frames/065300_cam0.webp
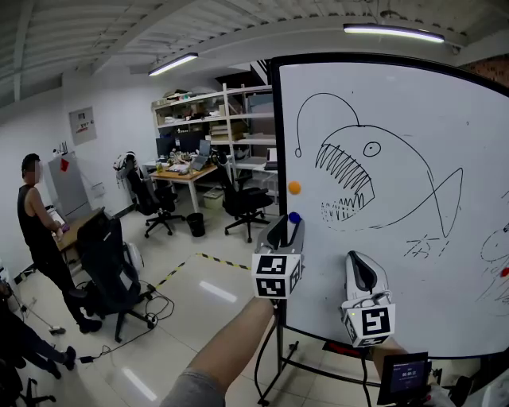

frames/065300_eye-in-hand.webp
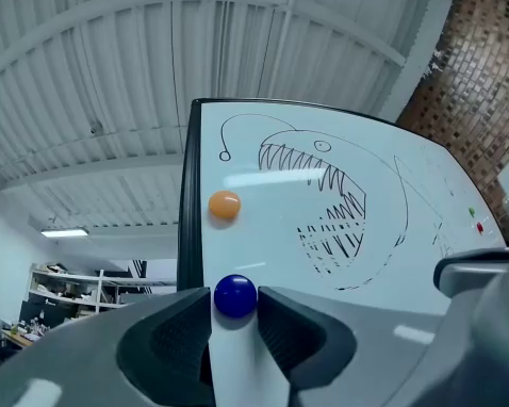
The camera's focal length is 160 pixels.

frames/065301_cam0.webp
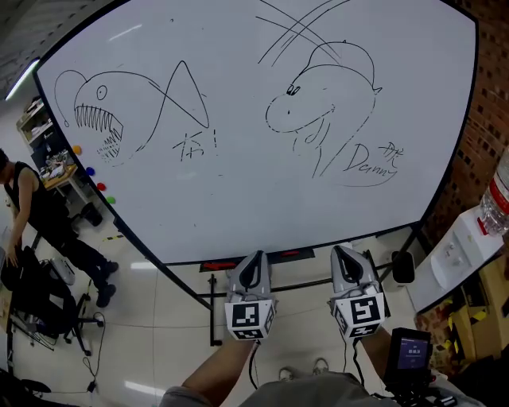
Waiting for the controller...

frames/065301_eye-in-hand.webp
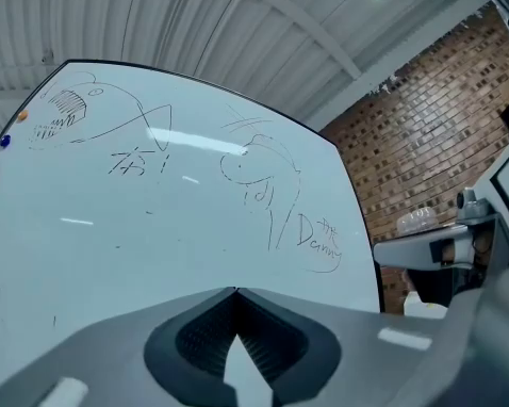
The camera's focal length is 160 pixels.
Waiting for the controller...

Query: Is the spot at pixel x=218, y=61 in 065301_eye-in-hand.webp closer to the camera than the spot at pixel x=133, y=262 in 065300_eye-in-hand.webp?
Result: yes
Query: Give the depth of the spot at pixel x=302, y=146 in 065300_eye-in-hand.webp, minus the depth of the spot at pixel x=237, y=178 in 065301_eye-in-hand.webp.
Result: -12.2 cm
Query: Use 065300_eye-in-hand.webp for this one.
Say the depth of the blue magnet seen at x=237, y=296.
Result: ~10.2 cm
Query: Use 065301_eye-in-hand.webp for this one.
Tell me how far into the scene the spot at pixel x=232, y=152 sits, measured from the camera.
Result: ~37.6 cm
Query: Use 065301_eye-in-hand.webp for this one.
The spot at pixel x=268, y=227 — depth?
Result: ~34.6 cm
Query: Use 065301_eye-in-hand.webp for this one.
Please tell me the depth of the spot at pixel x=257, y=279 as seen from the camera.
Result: ~28.6 cm
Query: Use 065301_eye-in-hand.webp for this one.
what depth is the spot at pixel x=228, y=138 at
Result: ~39.0 cm
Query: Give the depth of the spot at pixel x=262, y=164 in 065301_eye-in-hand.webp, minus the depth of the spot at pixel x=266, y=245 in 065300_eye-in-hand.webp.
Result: 28.4 cm
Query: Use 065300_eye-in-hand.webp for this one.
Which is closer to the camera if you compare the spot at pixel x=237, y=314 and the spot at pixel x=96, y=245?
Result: the spot at pixel x=237, y=314
